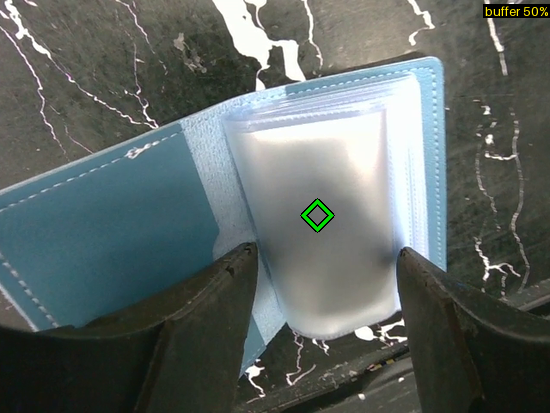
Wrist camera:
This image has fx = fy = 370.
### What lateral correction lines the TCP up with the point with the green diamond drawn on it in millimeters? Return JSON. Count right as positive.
{"right_mm": -2}

